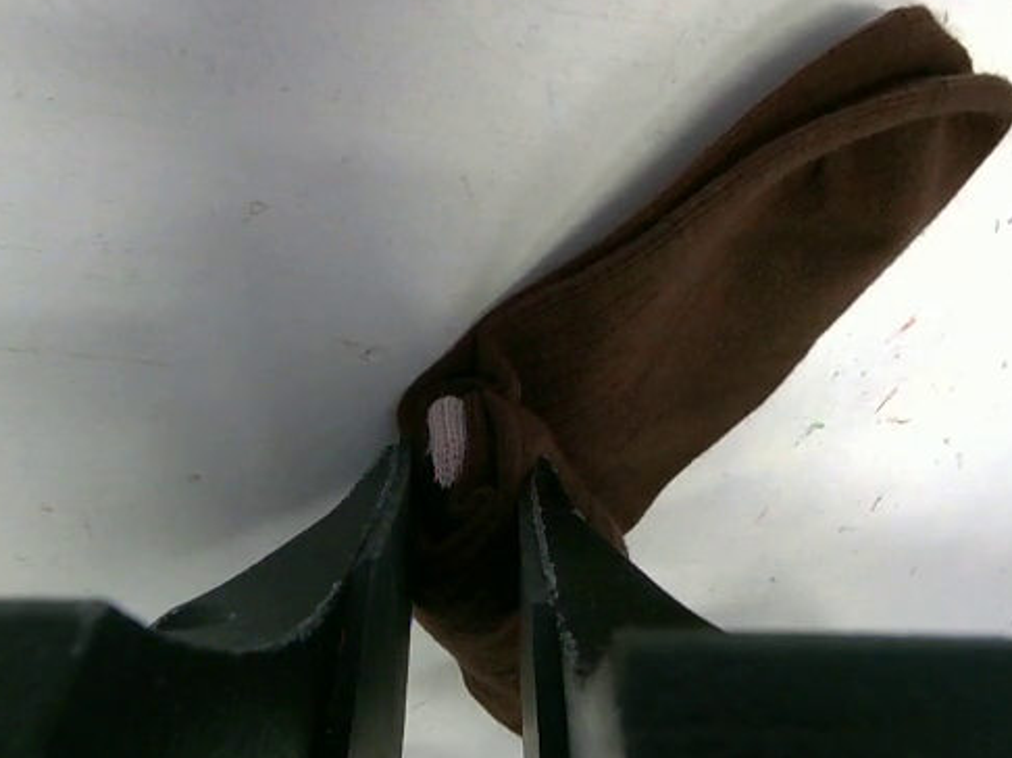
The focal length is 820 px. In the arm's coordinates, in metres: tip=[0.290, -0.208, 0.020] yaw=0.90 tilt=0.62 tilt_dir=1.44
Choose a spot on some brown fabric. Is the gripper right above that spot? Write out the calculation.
Brown fabric: at (625, 361)
Going straight down, the gripper lands at: (438, 428)
Offset right in the image ≈ 0.038 m
Offset up in the image ≈ 0.008 m
Image right, in the arm's axes = (cos(yaw), sin(yaw)) = (cos(0.90), sin(0.90)) = (0.622, 0.783)
Image up, in the arm's axes = (-sin(yaw), cos(yaw)) = (-0.783, 0.622)
Move = offset right · image right + offset up · image up = 0.038 · (0.622, 0.783) + 0.008 · (-0.783, 0.622) = (0.017, 0.035) m
Target = tip + move = (0.290, -0.208) + (0.017, 0.035) = (0.307, -0.173) m
Distance to move = √(0.017² + 0.035²) = 0.039 m
Lined up (within 0.02 m)? 0.039 ≥ 0.02, so no
